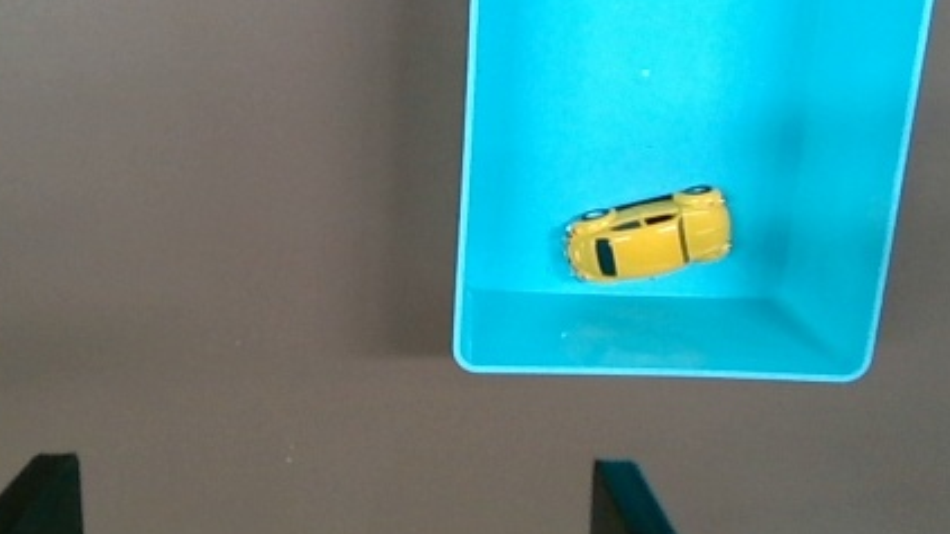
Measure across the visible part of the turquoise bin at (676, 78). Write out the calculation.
Actual size ≈ 25.2 cm
Opposite edges: (471, 68), (917, 90)
Size in pixels = √((917 - 471)² + (90 - 68)²) = 447 px
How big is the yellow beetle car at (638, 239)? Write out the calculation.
Actual size ≈ 10.5 cm
Opposite edges: (569, 256), (729, 218)
Size in pixels = √((729 - 569)² + (256 - 218)²) = 164 px
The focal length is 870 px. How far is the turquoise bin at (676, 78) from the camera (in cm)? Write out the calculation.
Distance = focal length · actual size / size in pixels = 870 · 25.2 / 447 = 49.0 cm
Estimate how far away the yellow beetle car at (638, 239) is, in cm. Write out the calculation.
Distance = focal length · actual size / size in pixels = 870 · 10.5 / 164 = 55.7 cm
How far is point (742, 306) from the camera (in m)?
0.581
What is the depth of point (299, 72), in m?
0.561
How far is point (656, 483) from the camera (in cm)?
62.9
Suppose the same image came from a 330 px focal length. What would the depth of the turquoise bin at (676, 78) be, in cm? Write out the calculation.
Distance = focal length · actual size / size in pixels = 330 · 25.2 / 447 = 18.6 cm
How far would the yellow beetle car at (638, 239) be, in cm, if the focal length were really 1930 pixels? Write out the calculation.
Distance = focal length · actual size / size in pixels = 1930 · 10.5 / 164 = 123.6 cm
